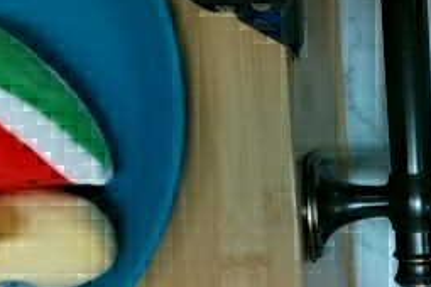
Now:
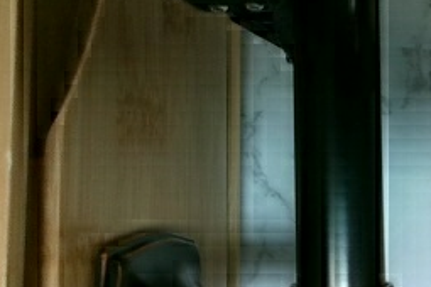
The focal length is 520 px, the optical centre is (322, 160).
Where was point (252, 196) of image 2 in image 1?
[351, 123]
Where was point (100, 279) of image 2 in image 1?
[308, 173]
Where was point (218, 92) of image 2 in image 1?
[331, 61]
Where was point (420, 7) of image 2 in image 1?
out of view
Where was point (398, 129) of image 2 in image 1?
out of view
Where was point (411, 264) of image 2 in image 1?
out of view
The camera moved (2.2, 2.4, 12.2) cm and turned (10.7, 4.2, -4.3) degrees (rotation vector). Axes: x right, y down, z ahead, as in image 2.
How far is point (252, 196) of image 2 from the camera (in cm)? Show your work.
Same point in image 1: (351, 123)
Lens distortion: small
Without the rotation = (351, 123) rotated by (-10.7, -4.2, 4.3) degrees = (312, 221)
Disparity in x = 312 - 252 = 60 px
Pixels from centre = 312 - 322 = -10 px
Depth = (focal length × move right - pixels from centre × move ahead) / disparity = (520 × 2.2 - (-10) × 12.2) / 60 = (1144 - (-122)) / 60 = 1266 / 60 = 21.1 cm
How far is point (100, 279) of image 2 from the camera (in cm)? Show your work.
Same point in image 1: (308, 173)
Lens distortion: small
Without the rotation = (308, 173) rotated by (-10.7, -4.2, 4.3) degrees = (264, 269)
Disparity in x = 264 - 100 = 164 px
Pixels from centre = 264 - 322 = -58 px
Depth = (focal length × move right - pixels from centre × move ahead) / disparity = (520 × 2.2 - (-58) × 12.2) / 164 = (1144 - (-707.6)) / 164 = 1851.6 / 164 = 11.3 cm
